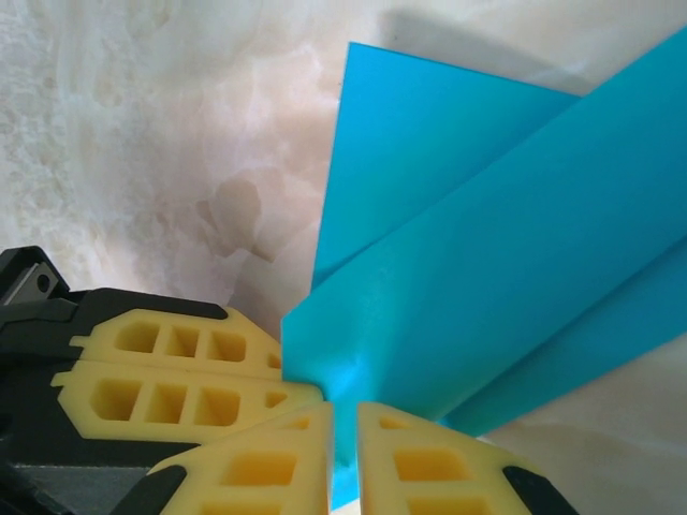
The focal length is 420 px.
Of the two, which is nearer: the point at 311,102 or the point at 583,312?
the point at 583,312

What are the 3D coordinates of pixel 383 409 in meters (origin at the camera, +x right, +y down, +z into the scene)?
(0.008, 0.029, 0.084)

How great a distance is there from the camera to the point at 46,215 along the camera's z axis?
309 millimetres

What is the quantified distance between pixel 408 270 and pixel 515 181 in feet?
0.086

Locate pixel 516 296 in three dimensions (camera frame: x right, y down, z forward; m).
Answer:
(0.030, 0.006, 0.073)

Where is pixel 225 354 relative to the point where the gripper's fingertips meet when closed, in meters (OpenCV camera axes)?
(-0.034, -0.009, 0.025)

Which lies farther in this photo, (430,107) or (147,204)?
(147,204)

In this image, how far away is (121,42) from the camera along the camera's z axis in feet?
0.573

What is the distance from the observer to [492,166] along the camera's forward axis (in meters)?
0.070

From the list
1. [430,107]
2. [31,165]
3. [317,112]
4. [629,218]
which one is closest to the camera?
[629,218]

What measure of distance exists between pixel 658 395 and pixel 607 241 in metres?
0.028

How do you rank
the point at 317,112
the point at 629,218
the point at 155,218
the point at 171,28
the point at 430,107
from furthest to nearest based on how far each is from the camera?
the point at 155,218, the point at 171,28, the point at 317,112, the point at 430,107, the point at 629,218

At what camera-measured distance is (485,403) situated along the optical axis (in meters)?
0.087

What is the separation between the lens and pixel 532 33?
0.234 feet

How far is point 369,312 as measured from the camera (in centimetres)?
9.2

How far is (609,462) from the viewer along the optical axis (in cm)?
7.6

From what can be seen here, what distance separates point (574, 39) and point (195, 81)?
118 millimetres

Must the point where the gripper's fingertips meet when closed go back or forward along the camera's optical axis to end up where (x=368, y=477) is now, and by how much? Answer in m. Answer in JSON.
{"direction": "back", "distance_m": 0.031}

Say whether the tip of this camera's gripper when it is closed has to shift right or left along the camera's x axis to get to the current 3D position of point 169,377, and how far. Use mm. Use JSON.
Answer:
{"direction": "left", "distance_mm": 43}

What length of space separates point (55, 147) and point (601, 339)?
1.014 feet

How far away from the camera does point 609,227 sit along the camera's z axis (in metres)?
0.063

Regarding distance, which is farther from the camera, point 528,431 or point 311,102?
point 311,102

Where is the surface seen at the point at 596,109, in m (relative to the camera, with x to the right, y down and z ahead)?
(0.036, -0.022, 0.060)

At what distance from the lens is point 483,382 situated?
82mm

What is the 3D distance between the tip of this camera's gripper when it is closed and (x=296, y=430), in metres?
0.021

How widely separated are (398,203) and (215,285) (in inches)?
3.72

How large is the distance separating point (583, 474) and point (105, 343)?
0.110m
